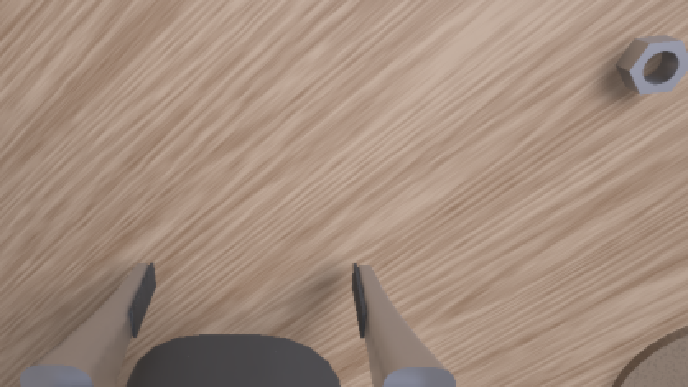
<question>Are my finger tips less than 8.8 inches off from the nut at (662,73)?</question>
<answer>yes</answer>
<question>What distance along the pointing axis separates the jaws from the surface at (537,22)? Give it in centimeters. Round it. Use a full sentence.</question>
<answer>Along the tool axis, the surface at (537,22) sits beyond the tool tip by 1 centimeter.</answer>
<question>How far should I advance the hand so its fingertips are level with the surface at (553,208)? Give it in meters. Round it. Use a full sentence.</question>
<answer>In the pointing direction, the distance still to close between the jaws and the surface at (553,208) is 0.01 meters.</answer>
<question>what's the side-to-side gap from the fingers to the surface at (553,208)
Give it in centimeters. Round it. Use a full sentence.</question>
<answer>The side offset from the fingertips to the surface at (553,208) works out to 11 centimeters right.</answer>
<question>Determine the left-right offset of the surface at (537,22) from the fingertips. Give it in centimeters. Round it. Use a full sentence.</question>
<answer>Laterally, the surface at (537,22) lies away from the gripper tips by 9 centimeters right.</answer>
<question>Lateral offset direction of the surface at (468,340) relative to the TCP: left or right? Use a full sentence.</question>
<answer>To center on the surface at (468,340), the arm must translate right.</answer>
